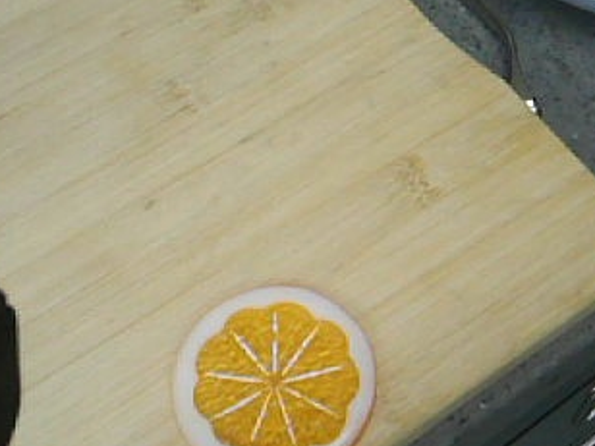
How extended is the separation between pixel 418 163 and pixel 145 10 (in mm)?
119

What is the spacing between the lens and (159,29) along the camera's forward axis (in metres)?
0.34

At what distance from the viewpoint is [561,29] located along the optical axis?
1.131 ft

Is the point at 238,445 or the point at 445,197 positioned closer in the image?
the point at 238,445

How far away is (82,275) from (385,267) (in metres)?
0.09

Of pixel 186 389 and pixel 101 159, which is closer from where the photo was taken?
pixel 186 389

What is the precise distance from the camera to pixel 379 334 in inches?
11.21

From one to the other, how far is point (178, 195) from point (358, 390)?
0.09 metres

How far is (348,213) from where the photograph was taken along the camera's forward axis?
11.92 inches

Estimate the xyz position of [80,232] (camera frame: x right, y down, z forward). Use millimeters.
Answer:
(-69, 3, 309)

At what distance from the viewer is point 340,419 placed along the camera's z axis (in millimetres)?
272

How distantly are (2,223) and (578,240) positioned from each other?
0.18m

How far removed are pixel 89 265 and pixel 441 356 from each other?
11.3 centimetres

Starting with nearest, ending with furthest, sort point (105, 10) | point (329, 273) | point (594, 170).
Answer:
1. point (329, 273)
2. point (594, 170)
3. point (105, 10)

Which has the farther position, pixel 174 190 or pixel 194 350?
pixel 174 190

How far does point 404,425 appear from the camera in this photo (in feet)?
0.90

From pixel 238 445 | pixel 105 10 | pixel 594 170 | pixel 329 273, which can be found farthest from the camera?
pixel 105 10

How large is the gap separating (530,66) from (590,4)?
0.03m

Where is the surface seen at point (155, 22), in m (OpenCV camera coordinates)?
(-0.052, -0.073, 0.344)

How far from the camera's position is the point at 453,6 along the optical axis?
13.94 inches

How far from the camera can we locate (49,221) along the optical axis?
12.30 inches

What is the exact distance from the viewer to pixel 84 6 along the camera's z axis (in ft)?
1.15

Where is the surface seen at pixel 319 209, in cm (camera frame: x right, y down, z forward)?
(0.7, -0.4, 30.4)
